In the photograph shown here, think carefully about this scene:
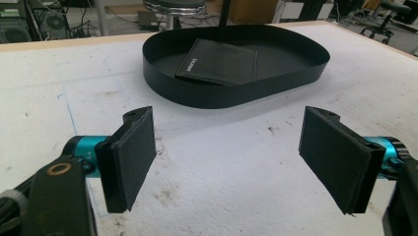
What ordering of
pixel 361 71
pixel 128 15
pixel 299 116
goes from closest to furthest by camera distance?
1. pixel 299 116
2. pixel 361 71
3. pixel 128 15

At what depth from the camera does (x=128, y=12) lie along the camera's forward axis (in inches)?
85.31

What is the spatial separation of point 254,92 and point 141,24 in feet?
6.703

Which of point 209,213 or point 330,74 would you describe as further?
point 330,74

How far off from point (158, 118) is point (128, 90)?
0.057 meters

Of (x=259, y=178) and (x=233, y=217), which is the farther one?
(x=259, y=178)

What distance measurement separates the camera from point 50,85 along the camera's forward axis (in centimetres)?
22.9

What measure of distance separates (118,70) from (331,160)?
259 millimetres

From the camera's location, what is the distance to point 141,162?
0.295 ft

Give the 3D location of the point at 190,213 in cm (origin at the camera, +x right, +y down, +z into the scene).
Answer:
(-1.3, 6.6, 14.8)

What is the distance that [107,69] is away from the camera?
10.51 inches

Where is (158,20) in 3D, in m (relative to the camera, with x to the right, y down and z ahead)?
(-0.493, -0.952, 2.066)

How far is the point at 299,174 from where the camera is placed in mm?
187

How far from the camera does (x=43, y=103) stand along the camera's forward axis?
207mm

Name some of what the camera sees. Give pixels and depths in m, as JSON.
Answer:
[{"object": "tray", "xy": [237, 96], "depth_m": 0.237}]

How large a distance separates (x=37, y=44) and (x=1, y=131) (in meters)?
0.168

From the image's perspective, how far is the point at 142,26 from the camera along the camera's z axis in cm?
198.9

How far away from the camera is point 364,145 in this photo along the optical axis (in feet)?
0.225
